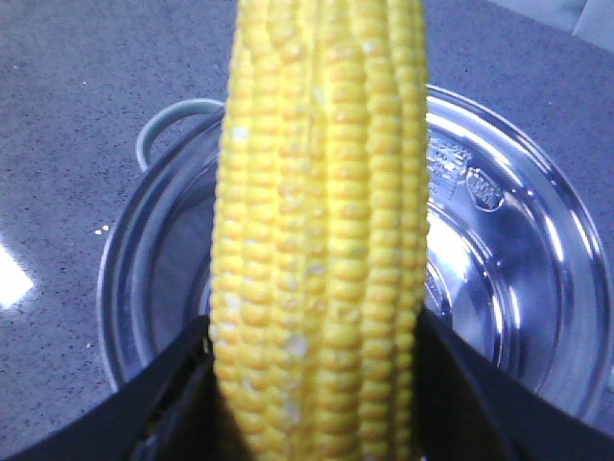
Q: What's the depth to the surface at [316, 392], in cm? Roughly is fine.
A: 9cm
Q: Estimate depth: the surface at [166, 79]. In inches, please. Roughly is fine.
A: 20in
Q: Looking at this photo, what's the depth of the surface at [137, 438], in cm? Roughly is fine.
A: 7cm
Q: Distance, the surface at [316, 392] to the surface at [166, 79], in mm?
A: 473mm
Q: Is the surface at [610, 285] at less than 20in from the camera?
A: yes
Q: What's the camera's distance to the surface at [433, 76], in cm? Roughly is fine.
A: 48cm
